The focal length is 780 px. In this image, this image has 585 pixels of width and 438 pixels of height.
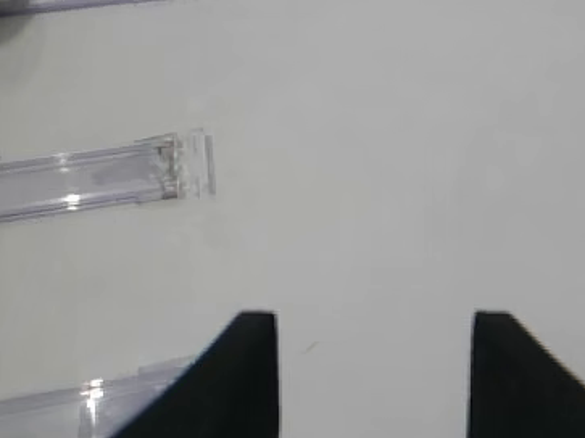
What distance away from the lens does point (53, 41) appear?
0.464 metres

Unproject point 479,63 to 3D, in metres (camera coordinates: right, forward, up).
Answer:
(0.105, 0.432, 0.087)

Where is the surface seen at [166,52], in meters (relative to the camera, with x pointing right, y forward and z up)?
(-0.070, 0.453, 0.094)

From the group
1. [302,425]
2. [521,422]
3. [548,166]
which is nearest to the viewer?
[521,422]

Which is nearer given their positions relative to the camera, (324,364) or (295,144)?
(324,364)

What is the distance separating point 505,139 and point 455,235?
67 mm

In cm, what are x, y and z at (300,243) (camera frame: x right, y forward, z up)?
(0.4, 37.4, -1.2)

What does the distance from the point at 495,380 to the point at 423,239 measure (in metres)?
0.274

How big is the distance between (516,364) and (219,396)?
3.6 cm

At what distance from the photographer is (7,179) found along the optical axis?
1.340 feet

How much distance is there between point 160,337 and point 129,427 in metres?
0.269

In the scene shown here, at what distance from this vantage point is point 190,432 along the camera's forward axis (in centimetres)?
8.5

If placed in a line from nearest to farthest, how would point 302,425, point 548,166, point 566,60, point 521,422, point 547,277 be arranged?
point 521,422, point 302,425, point 547,277, point 548,166, point 566,60

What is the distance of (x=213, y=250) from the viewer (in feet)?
1.231

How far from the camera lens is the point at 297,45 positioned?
0.450 m

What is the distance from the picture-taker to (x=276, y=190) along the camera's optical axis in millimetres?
393

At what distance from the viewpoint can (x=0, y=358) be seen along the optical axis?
35.2cm

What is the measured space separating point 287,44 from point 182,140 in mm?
88

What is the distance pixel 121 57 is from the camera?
453 millimetres

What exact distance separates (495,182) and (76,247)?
204 millimetres

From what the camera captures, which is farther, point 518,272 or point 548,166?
point 548,166

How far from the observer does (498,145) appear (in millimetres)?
398

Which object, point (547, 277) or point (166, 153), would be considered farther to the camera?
point (166, 153)
